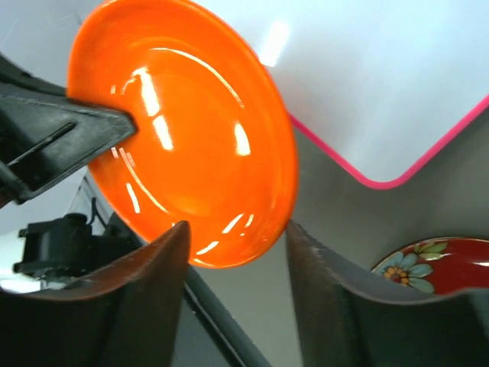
The remaining forward travel before the fingers are even with the orange plate at <209, 160> is 42 mm.
The remaining forward travel before the fingers are even with the dark red flowered plate at <445, 265> is 12 mm.
With respect to the fingers, the dark red flowered plate at <445, 265> is located on the right.
